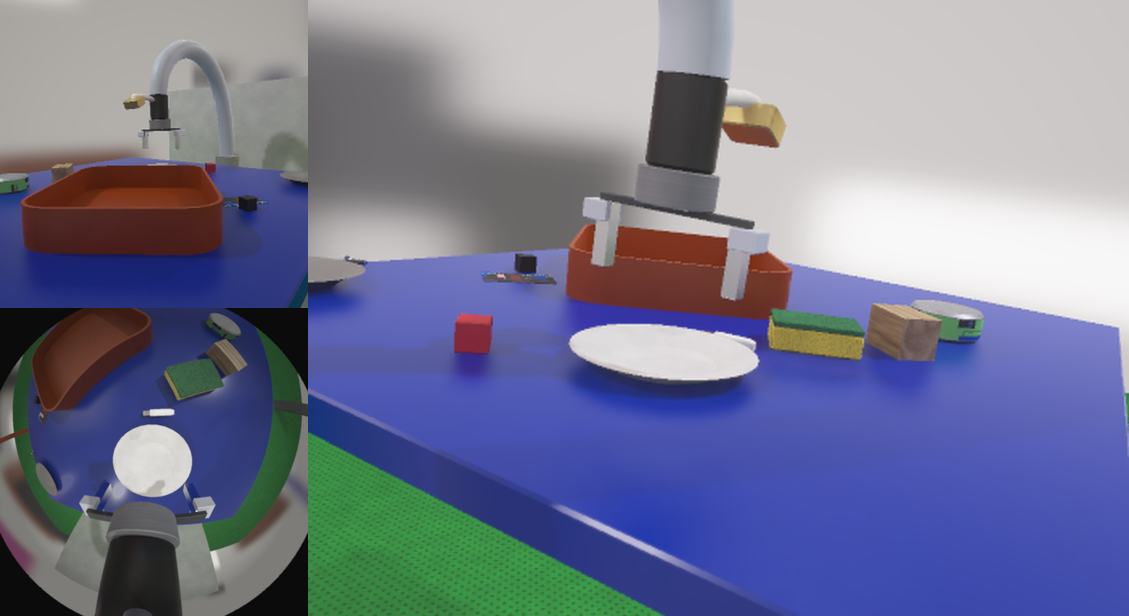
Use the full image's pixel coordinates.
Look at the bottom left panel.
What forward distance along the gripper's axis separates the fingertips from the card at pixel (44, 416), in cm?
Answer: 7.9 centimeters
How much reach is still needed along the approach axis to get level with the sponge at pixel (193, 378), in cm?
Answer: 3.8 centimeters
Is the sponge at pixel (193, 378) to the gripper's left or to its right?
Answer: right
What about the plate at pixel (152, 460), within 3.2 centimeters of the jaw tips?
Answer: no
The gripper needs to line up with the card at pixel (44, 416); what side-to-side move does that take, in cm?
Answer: left: 30.2 centimeters
